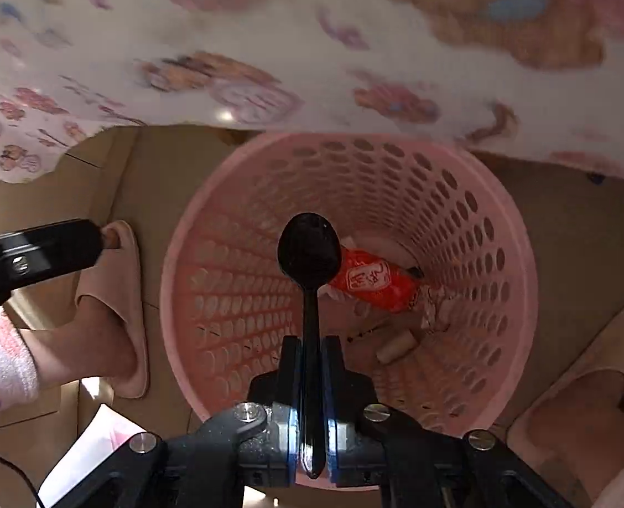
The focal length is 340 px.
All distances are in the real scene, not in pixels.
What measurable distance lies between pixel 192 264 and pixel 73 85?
0.558 feet

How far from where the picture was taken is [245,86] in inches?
3.16

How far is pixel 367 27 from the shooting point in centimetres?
4.0

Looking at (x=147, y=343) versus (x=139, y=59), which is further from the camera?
(x=147, y=343)

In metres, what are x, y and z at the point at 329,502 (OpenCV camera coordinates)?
(0.025, 0.342, 0.377)

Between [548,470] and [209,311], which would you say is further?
[548,470]

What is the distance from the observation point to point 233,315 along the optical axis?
0.29 meters

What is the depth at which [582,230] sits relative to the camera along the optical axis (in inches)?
13.37

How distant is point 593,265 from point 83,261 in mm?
508

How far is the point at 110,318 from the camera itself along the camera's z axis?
417mm

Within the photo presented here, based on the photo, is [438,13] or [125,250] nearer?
[438,13]

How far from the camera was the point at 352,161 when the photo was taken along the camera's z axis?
25.2 centimetres

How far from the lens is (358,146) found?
0.23 m

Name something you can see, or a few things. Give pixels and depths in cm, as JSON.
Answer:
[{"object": "round pink perforated plastic basket", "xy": [493, 240], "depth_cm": 20.1}, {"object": "dark metal spoon", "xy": [309, 251], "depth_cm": 15.8}, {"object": "red wrapper", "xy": [374, 281], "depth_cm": 37.7}]

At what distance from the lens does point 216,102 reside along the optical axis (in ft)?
0.30

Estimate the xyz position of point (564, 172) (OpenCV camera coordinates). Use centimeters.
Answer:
(33.7, -11.0, 35.3)

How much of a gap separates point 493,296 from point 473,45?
21.6cm

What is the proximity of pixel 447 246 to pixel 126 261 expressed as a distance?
16.97 inches
